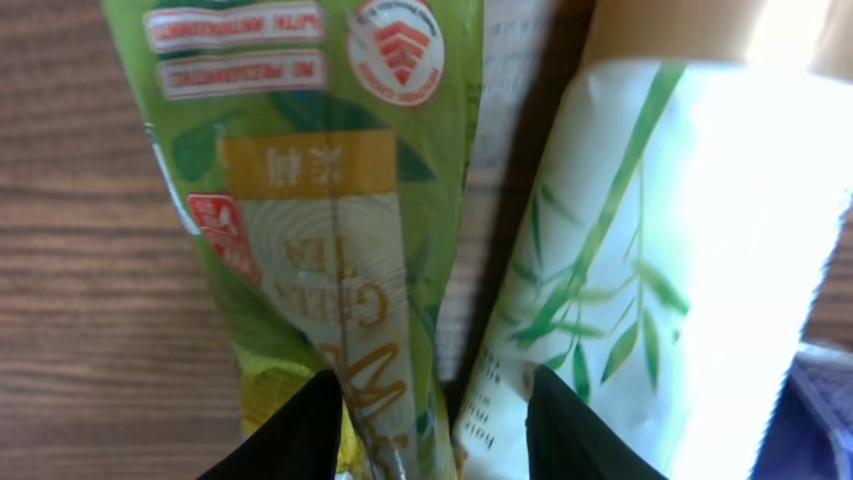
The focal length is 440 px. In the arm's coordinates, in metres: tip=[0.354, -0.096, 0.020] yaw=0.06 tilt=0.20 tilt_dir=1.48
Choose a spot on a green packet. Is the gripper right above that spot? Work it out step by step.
Green packet: pixel (327, 232)
Spot straight below the gripper: (424, 394)
Gap right in the picture ≈ -0.017 m
Gap up in the picture ≈ 0.039 m
Picture right, in the arm's axes = (cos(yaw), sin(yaw)) = (cos(0.06), sin(0.06)) = (0.998, 0.060)
Picture up, in the arm's axes = (-sin(yaw), cos(yaw)) = (-0.060, 0.998)
Move = gap right × picture right + gap up × picture up = -0.017 × (0.998, 0.060) + 0.039 × (-0.060, 0.998) = (-0.019, 0.038) m
Target = tip + move = (0.354, -0.096) + (-0.019, 0.038) = (0.335, -0.058) m
Length of the move = √((-0.019)² + 0.038²) = 0.042 m
Lined up (within 0.02 m)? 0.042 ≥ 0.02, so no
